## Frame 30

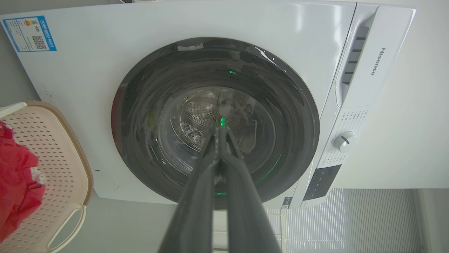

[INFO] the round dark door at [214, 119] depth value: 476 mm
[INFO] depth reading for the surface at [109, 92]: 404 mm
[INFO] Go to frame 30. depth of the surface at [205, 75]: 352 mm
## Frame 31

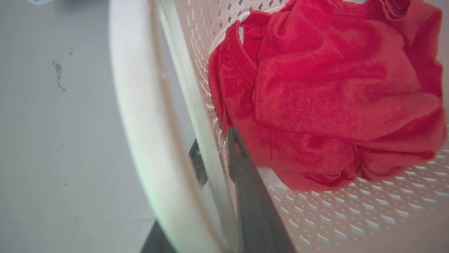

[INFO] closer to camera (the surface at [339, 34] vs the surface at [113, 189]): the surface at [339, 34]
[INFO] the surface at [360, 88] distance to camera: 161 mm
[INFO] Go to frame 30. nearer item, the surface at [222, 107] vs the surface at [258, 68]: the surface at [258, 68]
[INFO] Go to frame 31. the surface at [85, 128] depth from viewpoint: 225 mm
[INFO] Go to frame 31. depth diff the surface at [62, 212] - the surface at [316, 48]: 47 mm
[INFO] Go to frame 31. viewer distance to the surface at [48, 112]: 220 mm
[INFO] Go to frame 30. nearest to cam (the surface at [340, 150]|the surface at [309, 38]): the surface at [309, 38]
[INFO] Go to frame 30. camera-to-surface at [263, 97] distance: 372 mm
